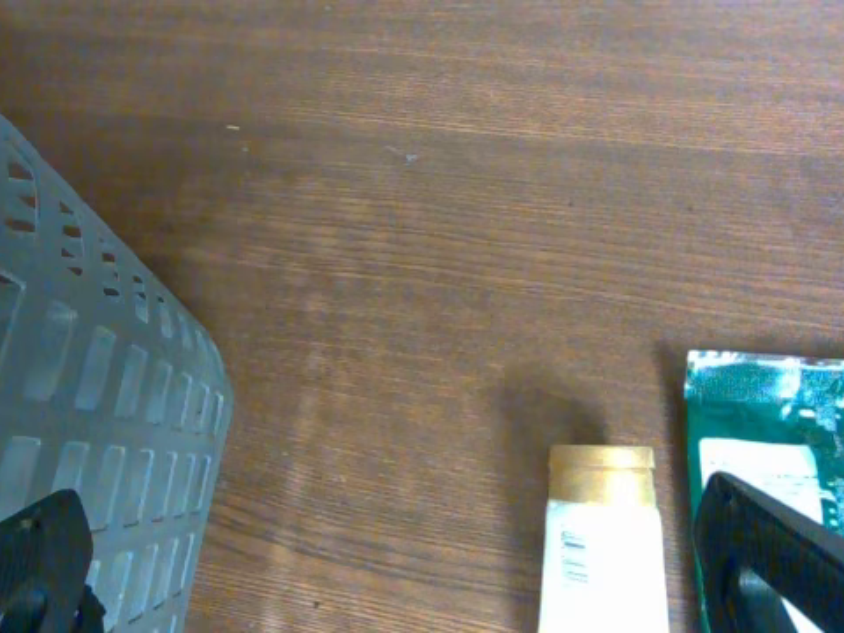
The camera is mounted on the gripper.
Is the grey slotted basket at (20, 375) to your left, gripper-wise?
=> Yes
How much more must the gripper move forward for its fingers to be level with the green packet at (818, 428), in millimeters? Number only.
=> 156
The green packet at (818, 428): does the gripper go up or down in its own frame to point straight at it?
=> down
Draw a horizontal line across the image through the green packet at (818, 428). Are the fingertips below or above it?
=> Below
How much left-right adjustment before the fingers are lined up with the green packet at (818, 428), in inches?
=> 8.5 right
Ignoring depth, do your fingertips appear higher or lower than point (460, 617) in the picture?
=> Higher
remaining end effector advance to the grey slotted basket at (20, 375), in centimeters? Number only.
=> 5.4
